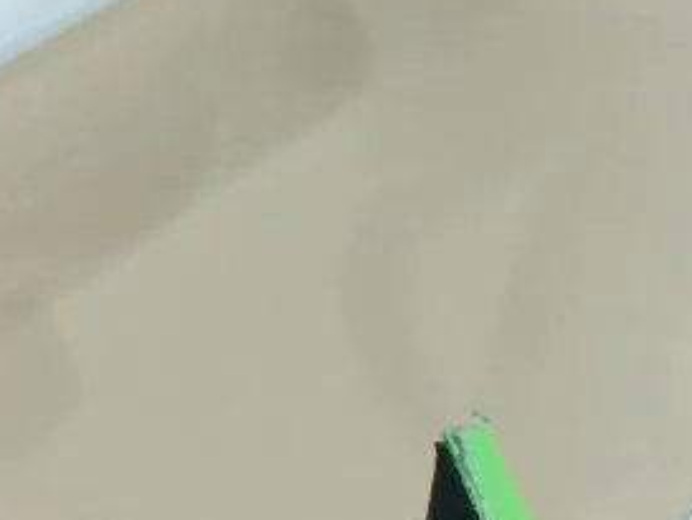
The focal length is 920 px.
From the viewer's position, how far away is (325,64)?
0.46 meters

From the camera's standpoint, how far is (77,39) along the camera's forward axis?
16.50 inches

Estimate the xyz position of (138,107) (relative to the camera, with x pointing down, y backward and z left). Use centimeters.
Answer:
(-7.2, -41.8, 9.6)

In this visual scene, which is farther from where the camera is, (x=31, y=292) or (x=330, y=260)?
(x=330, y=260)

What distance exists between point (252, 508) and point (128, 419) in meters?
0.07

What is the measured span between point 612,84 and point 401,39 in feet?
0.43

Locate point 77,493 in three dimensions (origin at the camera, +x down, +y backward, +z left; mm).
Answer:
(98, -361, 109)

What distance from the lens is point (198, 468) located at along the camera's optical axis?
381mm

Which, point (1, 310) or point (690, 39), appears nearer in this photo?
point (1, 310)

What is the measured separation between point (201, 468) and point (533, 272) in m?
0.19

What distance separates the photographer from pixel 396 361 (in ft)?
1.39

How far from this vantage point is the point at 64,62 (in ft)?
1.36

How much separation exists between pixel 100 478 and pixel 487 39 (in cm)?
30.6

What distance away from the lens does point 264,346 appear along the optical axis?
405mm

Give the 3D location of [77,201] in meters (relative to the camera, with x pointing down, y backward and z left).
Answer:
(-0.026, -0.397, 0.119)

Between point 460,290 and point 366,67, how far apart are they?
123 mm

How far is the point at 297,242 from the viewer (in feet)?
1.39

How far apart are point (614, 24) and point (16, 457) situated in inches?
16.19

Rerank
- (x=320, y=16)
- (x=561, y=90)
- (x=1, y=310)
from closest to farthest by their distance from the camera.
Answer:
1. (x=1, y=310)
2. (x=320, y=16)
3. (x=561, y=90)

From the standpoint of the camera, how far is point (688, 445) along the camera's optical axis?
0.46 meters

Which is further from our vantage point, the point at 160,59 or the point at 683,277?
the point at 683,277

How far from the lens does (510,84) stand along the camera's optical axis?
489mm

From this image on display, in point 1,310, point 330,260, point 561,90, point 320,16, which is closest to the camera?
point 1,310
